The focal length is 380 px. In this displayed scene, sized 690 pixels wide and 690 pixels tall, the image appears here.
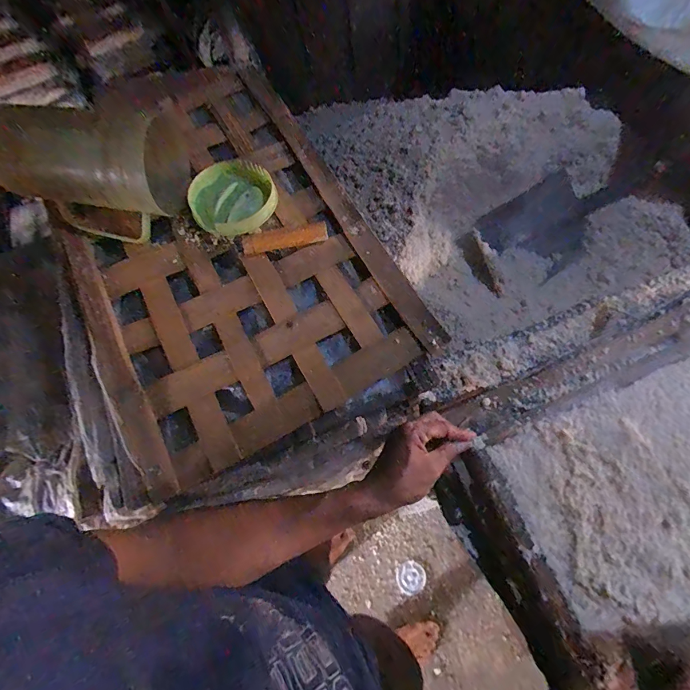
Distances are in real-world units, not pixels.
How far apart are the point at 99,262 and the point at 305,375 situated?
301 mm

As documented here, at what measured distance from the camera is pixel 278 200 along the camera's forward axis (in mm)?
491

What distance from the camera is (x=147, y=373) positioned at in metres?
0.428

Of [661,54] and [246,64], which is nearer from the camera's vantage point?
[246,64]

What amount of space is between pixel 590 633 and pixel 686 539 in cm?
14.6

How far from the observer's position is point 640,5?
846 millimetres

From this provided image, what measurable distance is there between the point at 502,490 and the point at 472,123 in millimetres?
788

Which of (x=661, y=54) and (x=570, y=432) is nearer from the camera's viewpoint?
(x=570, y=432)

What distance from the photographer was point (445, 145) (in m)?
0.855

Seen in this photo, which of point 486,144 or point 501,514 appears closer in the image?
point 501,514

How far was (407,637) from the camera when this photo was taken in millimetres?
1137

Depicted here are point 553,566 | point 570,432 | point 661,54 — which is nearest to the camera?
point 553,566

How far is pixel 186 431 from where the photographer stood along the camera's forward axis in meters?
0.407

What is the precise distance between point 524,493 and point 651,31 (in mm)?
1072

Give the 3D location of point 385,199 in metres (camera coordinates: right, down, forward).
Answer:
(0.092, -0.332, 0.876)

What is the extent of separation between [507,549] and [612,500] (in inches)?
5.06

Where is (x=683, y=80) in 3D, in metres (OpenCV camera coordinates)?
(0.750, -0.585, 0.846)

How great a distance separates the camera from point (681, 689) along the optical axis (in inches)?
11.71

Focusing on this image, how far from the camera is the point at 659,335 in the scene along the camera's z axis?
0.510 m

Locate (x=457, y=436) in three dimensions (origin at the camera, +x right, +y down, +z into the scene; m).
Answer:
(0.137, 0.111, 0.464)

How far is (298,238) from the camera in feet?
1.588

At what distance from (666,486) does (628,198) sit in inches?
32.43

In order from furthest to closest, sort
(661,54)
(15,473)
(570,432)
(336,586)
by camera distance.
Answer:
(336,586), (661,54), (15,473), (570,432)
